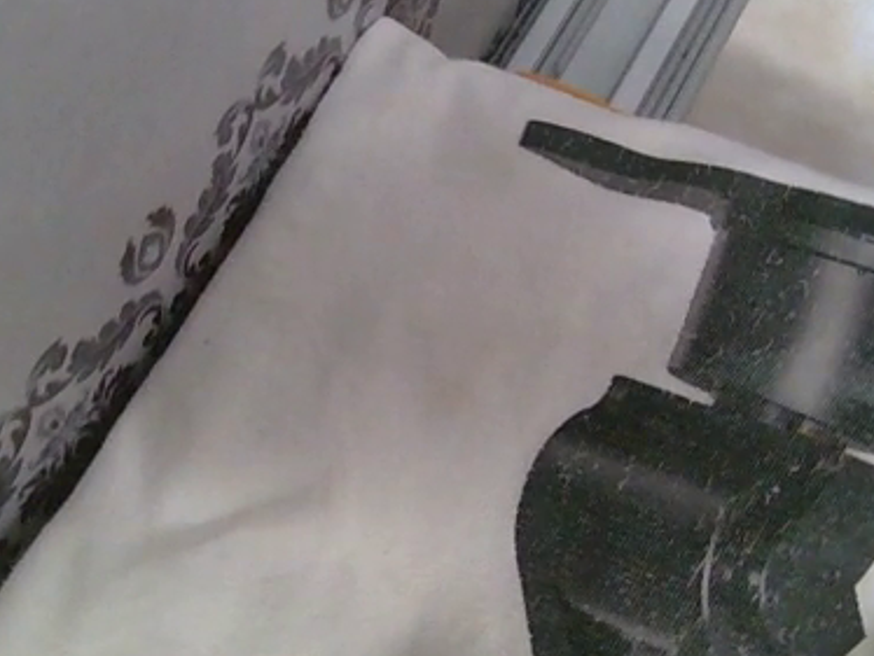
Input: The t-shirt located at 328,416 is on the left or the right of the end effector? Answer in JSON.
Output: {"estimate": "left"}
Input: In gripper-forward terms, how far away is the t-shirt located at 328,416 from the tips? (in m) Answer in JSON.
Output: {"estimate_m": 0.07}
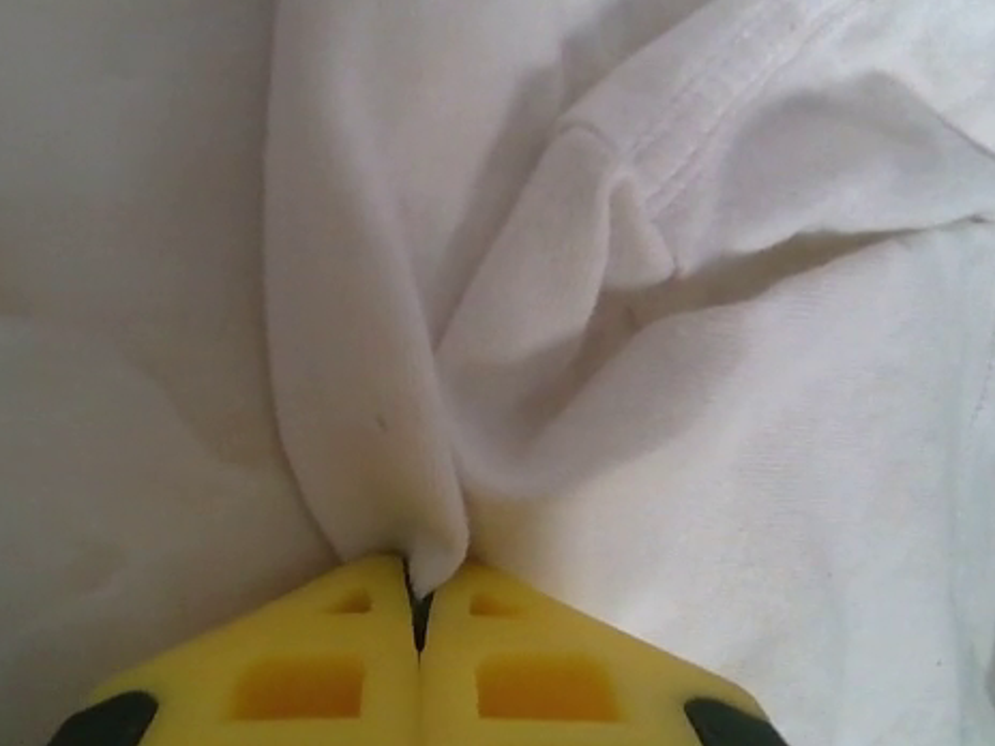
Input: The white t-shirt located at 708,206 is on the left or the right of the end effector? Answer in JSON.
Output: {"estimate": "right"}
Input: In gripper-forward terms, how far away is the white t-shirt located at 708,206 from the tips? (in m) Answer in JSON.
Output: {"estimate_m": 0.04}
